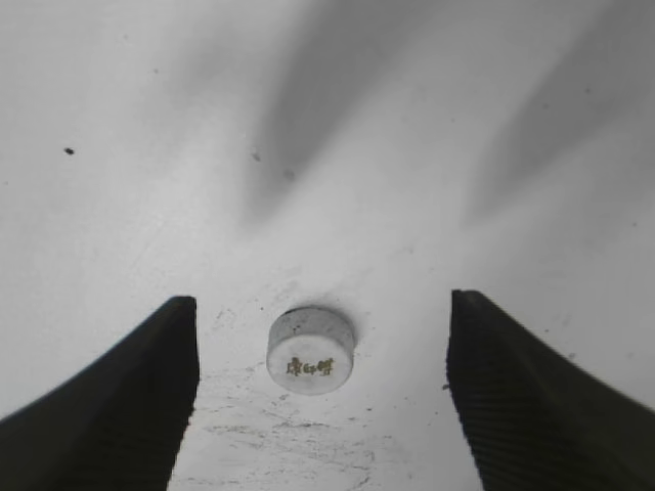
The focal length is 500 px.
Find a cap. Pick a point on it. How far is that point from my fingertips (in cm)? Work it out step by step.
Where the fingertips would meet: pixel (325, 331), depth ≈ 12.1 cm
Cap: pixel (312, 351), depth ≈ 16.3 cm
Forward = object depth - fingertip depth = 16.3 - 12.1 = 4.2 cm
Right of the fingertips ≈ -0.4 cm
Down from the fingertips ≈ 1.5 cm
Distance = √(forward² + right² + down²) = √(4.2² + (-0.4)² + 1.5²) = 4.5 cm
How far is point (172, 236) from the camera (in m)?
0.16
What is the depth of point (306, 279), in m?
0.16
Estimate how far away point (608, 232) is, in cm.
14.8
